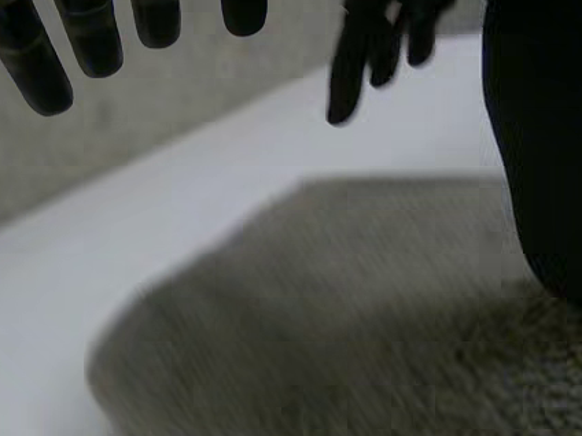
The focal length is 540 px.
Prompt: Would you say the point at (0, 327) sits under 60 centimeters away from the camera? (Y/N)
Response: Y

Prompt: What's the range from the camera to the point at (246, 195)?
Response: approximately 45.4 centimeters

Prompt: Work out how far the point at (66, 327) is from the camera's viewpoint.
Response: approximately 33.6 centimeters

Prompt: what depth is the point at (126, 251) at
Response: approximately 42.2 centimeters

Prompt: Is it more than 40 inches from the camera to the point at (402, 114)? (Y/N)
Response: N

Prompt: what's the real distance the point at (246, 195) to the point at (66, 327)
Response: approximately 18.2 centimeters

